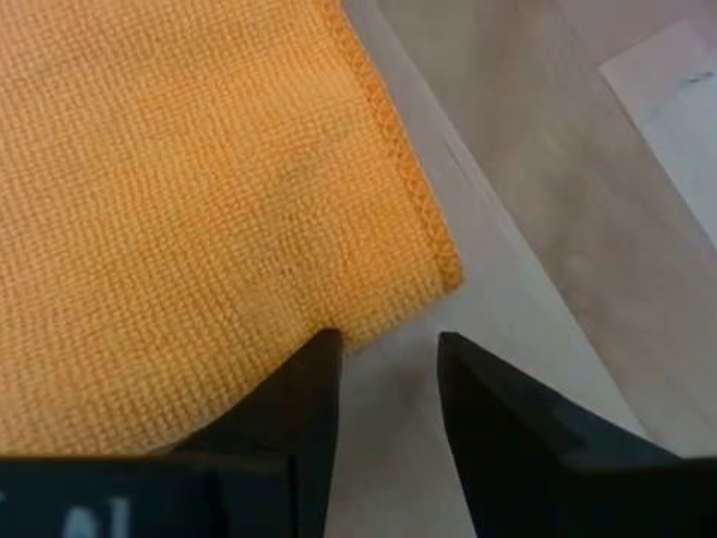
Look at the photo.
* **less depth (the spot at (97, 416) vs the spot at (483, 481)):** spot at (483, 481)
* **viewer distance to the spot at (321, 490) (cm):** 7.5
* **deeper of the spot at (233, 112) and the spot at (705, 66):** spot at (705, 66)
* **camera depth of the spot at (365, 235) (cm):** 11.3
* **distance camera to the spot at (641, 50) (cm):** 13.9
